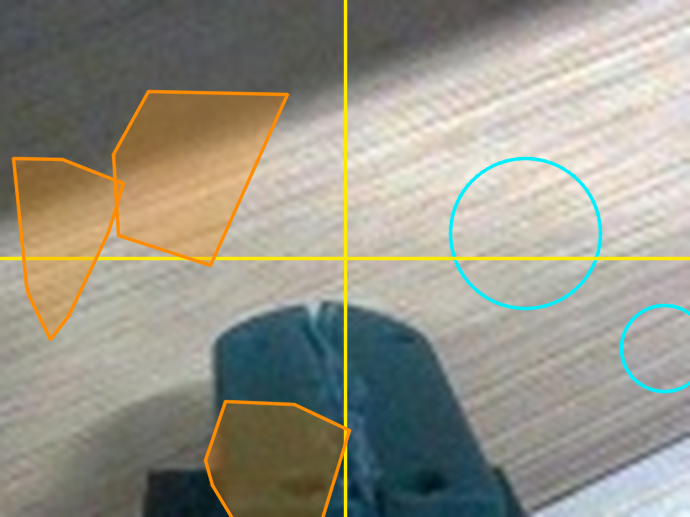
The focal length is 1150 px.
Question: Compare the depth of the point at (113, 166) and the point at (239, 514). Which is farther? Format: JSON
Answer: {"value": "point at (113, 166)"}

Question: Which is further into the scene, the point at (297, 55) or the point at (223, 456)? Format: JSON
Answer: {"value": "point at (297, 55)"}

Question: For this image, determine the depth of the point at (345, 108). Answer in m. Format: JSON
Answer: {"value_m": 0.146}

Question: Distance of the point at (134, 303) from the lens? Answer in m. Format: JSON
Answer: {"value_m": 0.126}

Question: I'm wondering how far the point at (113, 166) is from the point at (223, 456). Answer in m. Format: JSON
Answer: {"value_m": 0.067}

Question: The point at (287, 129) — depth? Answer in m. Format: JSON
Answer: {"value_m": 0.143}

